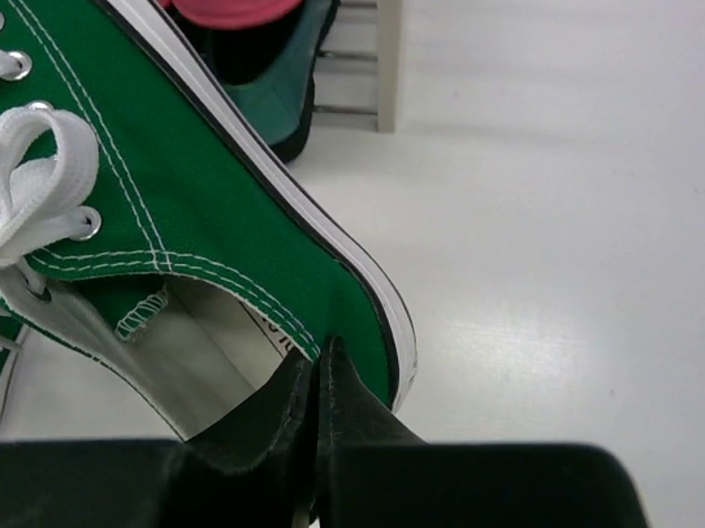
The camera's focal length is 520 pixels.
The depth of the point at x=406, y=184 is 49.2 cm.
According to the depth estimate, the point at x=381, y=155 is 49.9 cm from the camera.
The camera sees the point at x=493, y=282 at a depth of 46.9 cm.
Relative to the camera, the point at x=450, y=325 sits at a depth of 46.3 cm.
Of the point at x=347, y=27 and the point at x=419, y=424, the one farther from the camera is the point at x=347, y=27.
